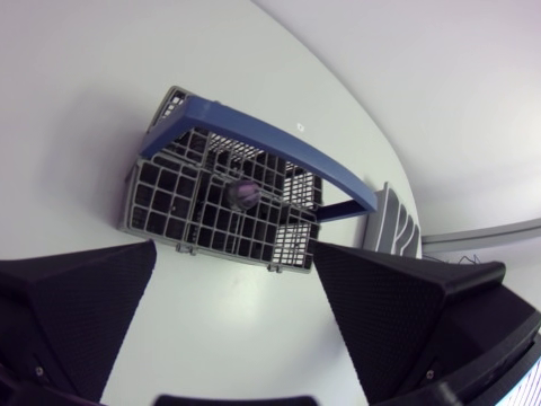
the spot at pixel (382, 93) depth from viewpoint ... 25.8 in.
the spot at pixel (366, 77) depth from viewpoint ... 24.7 in.
the spot at pixel (249, 121) depth from viewpoint ... 5.9 in.
the spot at pixel (177, 214) depth from viewpoint ... 8.2 in.
the spot at pixel (236, 113) depth from viewpoint ... 5.8 in.
the spot at pixel (256, 287) depth from viewpoint ... 15.3 in.
the spot at pixel (188, 103) camera range ... 5.3 in.
the spot at pixel (188, 103) → the spot at pixel (256, 287) length ... 12.5 in.
